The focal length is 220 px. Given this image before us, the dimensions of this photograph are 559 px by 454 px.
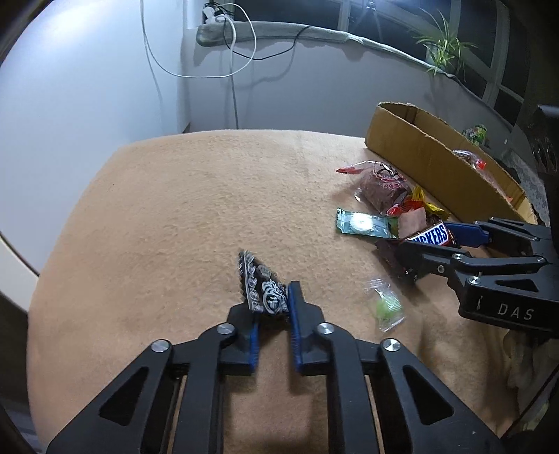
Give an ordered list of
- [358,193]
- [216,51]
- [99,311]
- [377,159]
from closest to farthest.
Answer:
[99,311]
[358,193]
[377,159]
[216,51]

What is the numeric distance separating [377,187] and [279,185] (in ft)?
0.277

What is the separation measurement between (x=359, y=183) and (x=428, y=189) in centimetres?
9.7

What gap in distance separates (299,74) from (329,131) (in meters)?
0.223

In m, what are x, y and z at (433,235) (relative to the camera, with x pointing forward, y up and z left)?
(0.127, -0.002, -0.116)

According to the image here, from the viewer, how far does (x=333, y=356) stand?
0.062 meters

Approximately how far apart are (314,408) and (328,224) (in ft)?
0.411

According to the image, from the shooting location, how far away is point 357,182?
19.9 cm

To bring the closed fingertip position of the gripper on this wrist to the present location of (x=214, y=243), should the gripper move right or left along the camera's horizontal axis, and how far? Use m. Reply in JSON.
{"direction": "left", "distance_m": 0.041}

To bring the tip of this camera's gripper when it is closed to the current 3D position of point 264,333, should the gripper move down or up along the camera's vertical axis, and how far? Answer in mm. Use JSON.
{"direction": "down", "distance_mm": 20}

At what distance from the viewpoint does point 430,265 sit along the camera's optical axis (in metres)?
0.106

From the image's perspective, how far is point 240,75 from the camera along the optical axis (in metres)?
0.499

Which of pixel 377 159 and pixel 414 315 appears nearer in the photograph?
pixel 414 315

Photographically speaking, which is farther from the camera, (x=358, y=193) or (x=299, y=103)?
(x=299, y=103)

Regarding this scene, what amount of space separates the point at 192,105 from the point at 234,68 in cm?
17.6

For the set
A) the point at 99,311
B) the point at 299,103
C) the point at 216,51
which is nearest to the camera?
the point at 99,311

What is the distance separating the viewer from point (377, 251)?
0.146m

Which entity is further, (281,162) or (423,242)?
(281,162)

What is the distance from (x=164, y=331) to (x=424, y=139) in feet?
0.912

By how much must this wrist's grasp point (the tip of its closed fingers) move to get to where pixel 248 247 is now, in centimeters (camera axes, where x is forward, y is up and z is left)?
(1.1, 2.4, 1.8)

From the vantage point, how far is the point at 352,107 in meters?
0.587

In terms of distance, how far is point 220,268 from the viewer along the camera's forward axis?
0.425 ft

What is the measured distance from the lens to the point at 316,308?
0.096 metres

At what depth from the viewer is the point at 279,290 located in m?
0.105

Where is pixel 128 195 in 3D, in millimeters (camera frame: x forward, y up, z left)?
(168, 35, 141)

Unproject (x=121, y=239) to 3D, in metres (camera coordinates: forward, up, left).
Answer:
(0.136, -0.006, 0.120)

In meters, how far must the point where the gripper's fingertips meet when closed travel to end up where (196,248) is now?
0.059
